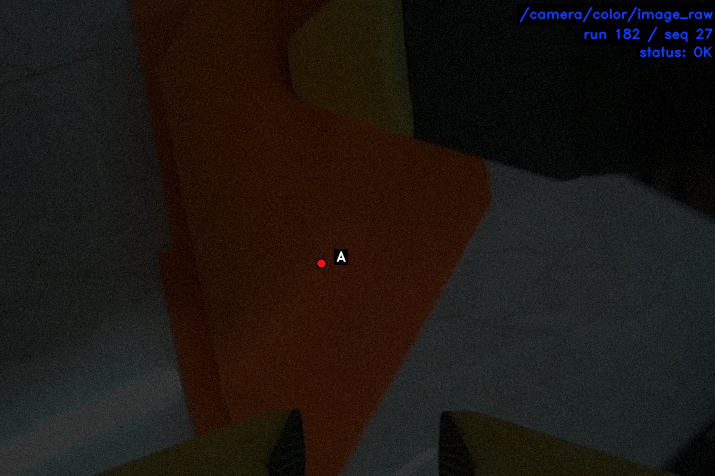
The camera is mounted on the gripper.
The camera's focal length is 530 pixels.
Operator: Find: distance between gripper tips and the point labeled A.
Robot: My estimate: 6.3 cm.
